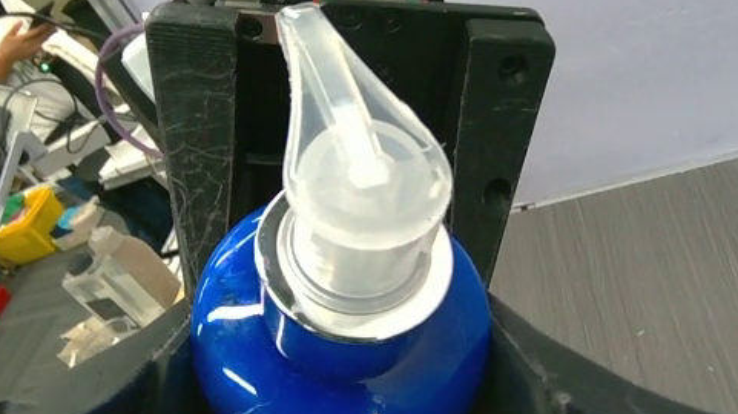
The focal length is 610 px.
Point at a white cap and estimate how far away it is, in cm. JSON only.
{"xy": [367, 172], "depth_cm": 7.4}
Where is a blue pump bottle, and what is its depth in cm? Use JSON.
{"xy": [339, 315], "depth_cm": 8.7}
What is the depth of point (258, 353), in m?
0.099
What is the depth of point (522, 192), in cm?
83.5
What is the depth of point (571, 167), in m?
0.799
